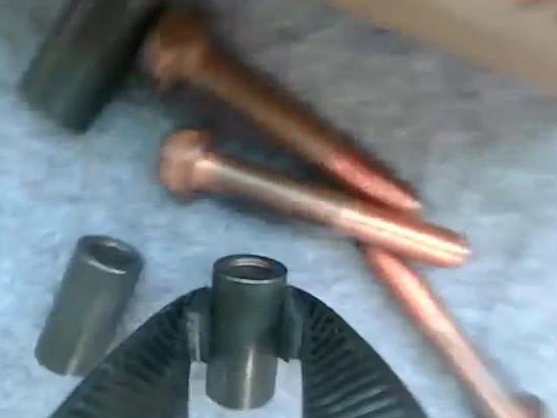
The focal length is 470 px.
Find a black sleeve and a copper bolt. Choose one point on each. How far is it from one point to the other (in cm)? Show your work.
Black sleeve: at (245, 354), depth ≈ 11.2 cm
Copper bolt: at (262, 88), depth ≈ 10.9 cm
Offset across the image ≈ 6.3 cm
Depth offset = 11.2 - 10.9 = 0.3 cm
Distance = √(offset across the image² + depth offset²) = √(6.3² + 0.3²) = 6.3 cm
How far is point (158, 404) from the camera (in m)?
0.084
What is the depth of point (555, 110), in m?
0.113
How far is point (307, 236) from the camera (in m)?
0.126
